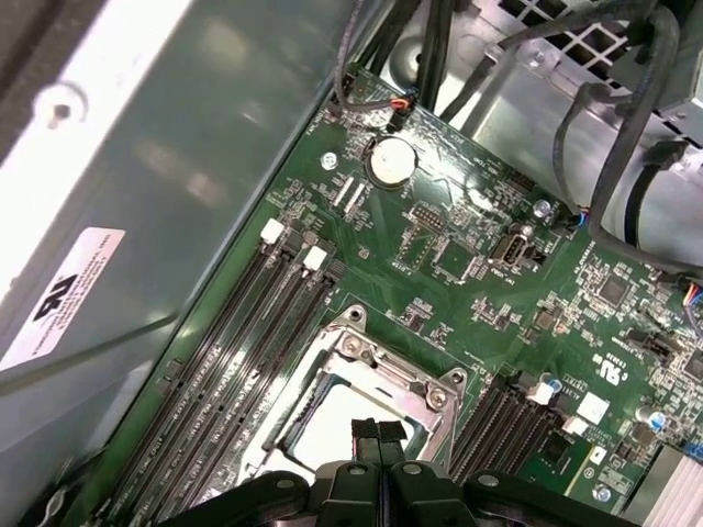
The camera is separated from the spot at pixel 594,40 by 19.0 cm.
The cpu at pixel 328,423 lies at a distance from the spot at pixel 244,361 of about 4.6 cm.
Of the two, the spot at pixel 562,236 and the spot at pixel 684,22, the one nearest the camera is the spot at pixel 684,22.
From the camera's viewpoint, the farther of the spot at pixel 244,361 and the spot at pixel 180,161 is the spot at pixel 244,361.
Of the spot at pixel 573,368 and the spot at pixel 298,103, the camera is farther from the spot at pixel 573,368.
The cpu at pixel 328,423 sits 18.9 cm from the camera.
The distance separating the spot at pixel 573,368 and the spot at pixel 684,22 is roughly 14.4 cm.
